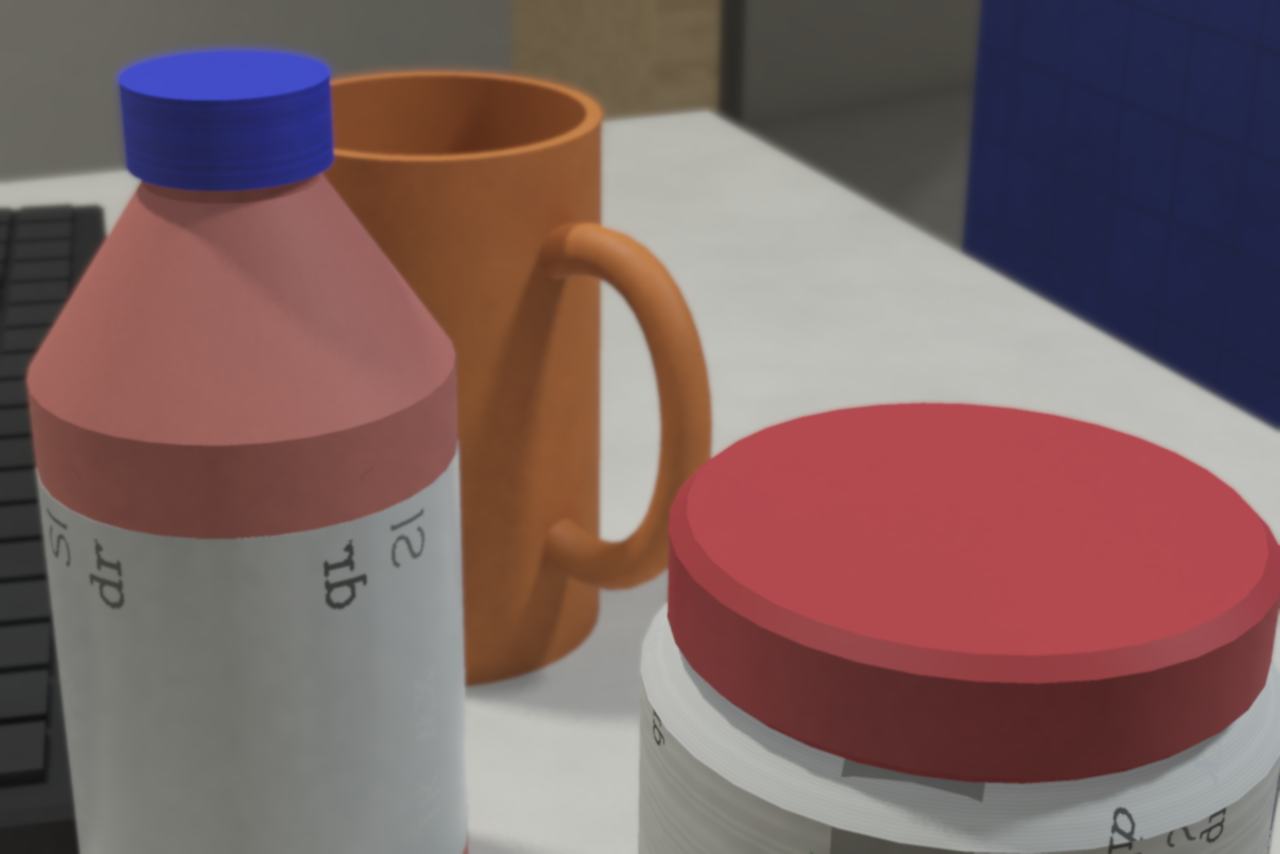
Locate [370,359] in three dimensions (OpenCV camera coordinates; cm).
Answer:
(-3.9, -1.0, 29.8)

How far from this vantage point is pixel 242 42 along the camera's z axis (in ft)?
11.08

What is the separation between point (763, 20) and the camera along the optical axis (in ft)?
13.12

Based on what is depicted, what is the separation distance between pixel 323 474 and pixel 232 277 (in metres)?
0.03

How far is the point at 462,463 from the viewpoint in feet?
1.33

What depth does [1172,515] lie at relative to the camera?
235mm

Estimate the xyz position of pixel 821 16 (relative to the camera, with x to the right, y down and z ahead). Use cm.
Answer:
(35.8, -80.9, 408.3)

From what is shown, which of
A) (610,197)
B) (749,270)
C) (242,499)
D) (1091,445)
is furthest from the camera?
(610,197)

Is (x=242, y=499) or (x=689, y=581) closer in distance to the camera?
(x=689, y=581)

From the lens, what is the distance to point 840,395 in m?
0.57

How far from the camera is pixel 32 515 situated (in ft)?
1.50

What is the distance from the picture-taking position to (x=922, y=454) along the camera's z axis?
0.25 m

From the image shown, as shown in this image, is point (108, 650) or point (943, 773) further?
point (108, 650)

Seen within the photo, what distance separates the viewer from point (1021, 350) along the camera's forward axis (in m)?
0.60

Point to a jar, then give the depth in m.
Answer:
(960, 645), 0.207 m

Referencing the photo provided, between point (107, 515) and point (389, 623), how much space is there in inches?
1.74

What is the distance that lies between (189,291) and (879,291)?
0.39 m
